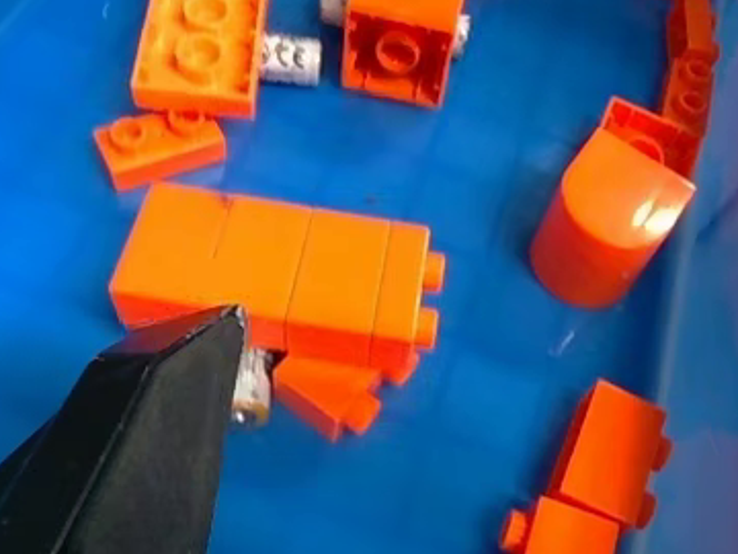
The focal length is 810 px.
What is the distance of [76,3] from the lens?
246 mm

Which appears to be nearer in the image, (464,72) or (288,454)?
(288,454)

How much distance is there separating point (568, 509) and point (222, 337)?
4.03 inches

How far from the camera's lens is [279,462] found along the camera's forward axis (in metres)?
0.18

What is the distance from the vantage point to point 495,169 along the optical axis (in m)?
0.23

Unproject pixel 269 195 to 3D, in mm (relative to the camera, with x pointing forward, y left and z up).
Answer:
(218, 26, 21)

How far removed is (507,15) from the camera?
10.48 inches

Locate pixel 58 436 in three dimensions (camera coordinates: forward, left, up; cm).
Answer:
(7.0, 2.6, -1.3)

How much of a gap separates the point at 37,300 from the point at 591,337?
0.441 feet

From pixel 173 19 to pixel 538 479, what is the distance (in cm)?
15.2

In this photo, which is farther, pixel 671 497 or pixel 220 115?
pixel 220 115

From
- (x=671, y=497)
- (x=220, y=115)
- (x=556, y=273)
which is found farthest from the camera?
(x=220, y=115)

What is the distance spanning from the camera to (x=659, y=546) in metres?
0.17

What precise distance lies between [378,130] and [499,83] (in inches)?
1.74

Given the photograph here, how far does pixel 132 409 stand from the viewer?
0.238 ft

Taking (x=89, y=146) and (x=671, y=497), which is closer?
(x=671, y=497)

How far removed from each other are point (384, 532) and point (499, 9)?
17.6 centimetres

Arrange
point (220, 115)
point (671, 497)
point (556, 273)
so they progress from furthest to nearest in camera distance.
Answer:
1. point (220, 115)
2. point (556, 273)
3. point (671, 497)

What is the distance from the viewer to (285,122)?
23.2 cm

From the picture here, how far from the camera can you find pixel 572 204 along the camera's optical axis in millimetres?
191

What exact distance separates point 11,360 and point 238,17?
106 millimetres

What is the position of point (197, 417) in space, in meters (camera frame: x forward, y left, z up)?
(0.086, 0.018, -0.015)

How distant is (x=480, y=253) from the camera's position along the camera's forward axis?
216 mm
